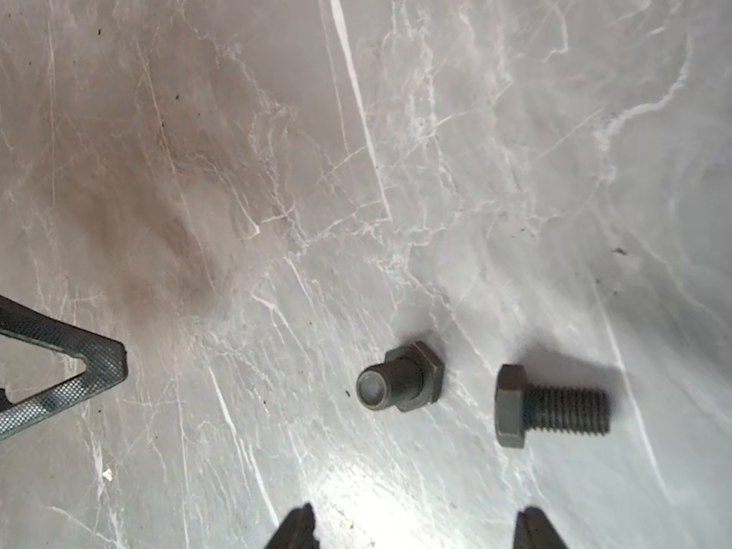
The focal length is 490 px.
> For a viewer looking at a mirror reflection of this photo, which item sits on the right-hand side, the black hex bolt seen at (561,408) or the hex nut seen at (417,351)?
the hex nut
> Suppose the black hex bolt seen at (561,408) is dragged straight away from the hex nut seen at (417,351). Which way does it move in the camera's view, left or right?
right
